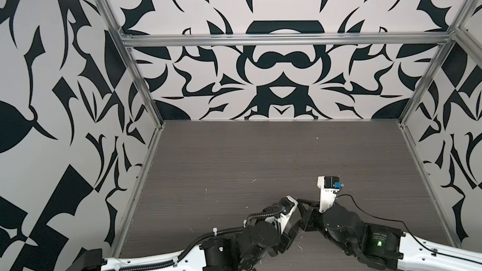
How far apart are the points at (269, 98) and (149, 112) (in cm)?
56.0
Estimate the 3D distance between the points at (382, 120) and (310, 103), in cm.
37.3
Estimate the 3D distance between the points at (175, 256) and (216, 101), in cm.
81.6
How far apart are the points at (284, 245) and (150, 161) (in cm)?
76.8
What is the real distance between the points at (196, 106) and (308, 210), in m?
0.815
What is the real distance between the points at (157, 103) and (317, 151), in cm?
76.5
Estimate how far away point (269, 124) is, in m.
1.280
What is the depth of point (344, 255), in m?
0.568
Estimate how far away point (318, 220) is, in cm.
62.6
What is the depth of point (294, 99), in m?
1.176
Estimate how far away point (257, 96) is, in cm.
117.5
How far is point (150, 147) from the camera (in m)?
1.198
